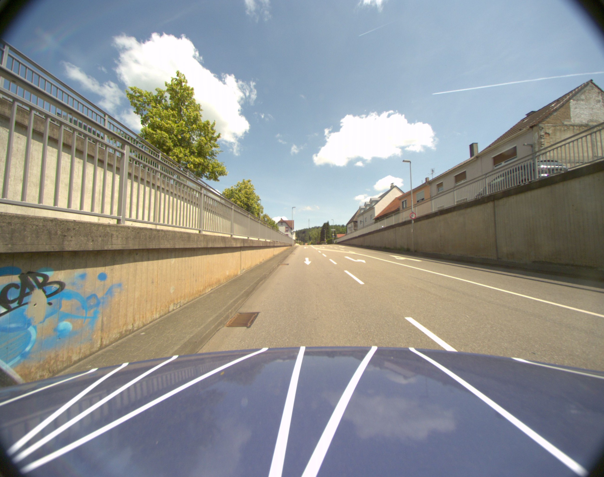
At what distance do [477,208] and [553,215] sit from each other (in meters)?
3.67

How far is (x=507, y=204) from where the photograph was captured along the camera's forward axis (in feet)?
34.1

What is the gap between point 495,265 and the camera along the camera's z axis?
10.9m

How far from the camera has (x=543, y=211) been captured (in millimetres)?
8796

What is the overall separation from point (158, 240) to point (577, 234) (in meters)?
13.1

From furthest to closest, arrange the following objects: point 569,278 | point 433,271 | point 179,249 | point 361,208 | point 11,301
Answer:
point 361,208
point 433,271
point 569,278
point 179,249
point 11,301

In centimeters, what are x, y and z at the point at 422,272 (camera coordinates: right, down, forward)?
(573, 150, 1015)

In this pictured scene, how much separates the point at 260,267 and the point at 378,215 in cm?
4242

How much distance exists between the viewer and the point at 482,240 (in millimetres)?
11837

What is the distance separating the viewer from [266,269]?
11305 millimetres

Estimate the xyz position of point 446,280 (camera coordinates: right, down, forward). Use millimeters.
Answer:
(5562, 1521, 8253)

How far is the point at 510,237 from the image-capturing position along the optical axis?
10224 millimetres

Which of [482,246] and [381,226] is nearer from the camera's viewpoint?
[482,246]

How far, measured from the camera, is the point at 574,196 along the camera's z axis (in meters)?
7.79

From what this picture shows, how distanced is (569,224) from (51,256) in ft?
45.3

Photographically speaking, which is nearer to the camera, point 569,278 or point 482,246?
point 569,278

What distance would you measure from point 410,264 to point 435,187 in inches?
792

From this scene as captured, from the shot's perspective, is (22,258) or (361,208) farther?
(361,208)

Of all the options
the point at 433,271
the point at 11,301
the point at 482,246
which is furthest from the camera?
the point at 482,246

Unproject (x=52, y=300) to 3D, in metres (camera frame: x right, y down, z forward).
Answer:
(-2.65, 0.63, 2.24)

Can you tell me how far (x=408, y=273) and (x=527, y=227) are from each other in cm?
547

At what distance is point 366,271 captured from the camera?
10923 millimetres

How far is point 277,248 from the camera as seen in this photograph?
67.3 feet
